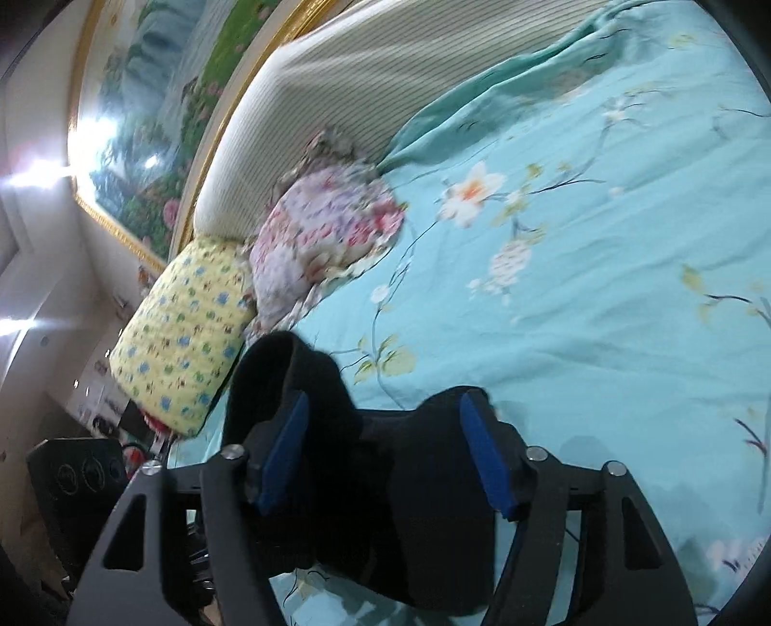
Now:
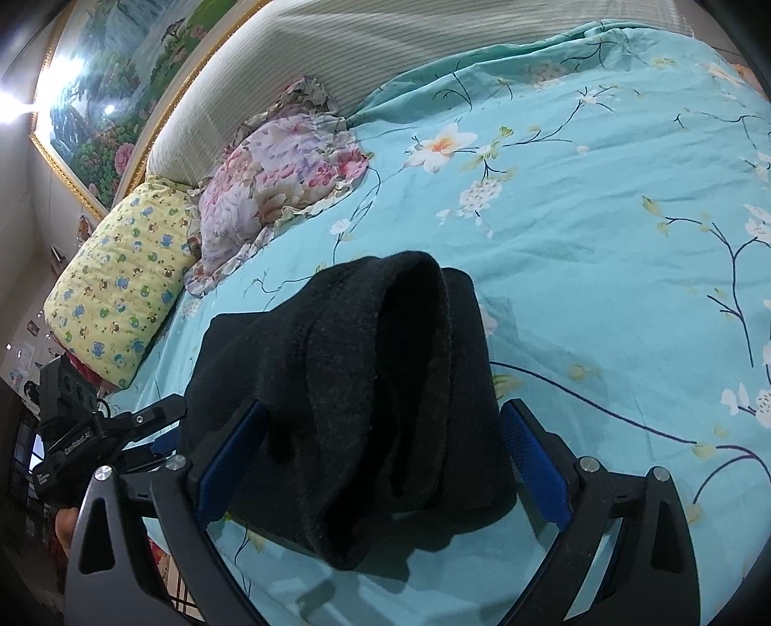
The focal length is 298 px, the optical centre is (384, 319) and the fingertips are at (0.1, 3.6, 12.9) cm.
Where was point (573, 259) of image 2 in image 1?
[603, 364]
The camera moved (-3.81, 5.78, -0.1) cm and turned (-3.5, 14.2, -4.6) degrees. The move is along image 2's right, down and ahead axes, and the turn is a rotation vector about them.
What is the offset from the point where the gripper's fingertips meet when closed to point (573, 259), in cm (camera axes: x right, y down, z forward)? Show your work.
In image 1: (603, 364)
Lens distortion: too large to triangulate
Estimated depth ≈ 15.0 cm
Right of the camera ≈ 11.3 cm
Down from the camera ≈ -3.6 cm
Offset = (right, down, depth) - fingertips = (11.3, -3.6, 15.0) - (0.1, 3.6, 12.9) = (11.2, -7.2, 2.1) cm
Between the fingers? no
